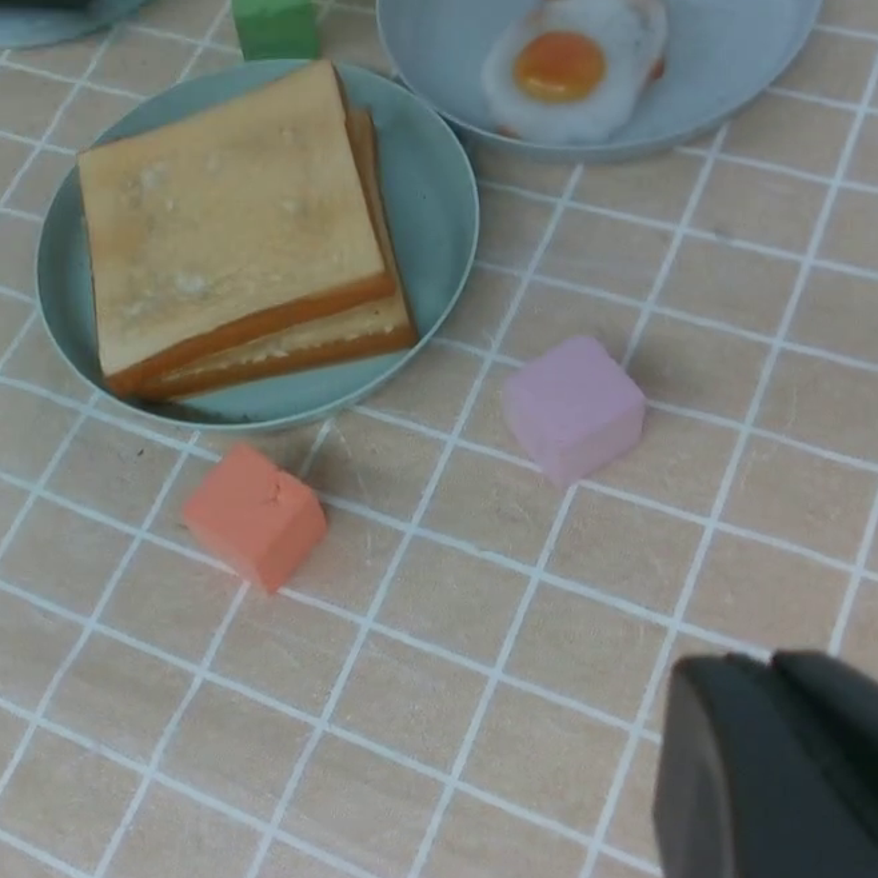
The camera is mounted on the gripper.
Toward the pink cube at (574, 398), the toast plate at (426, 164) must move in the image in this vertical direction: down.
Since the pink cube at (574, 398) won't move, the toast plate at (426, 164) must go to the right in the image to meet it.
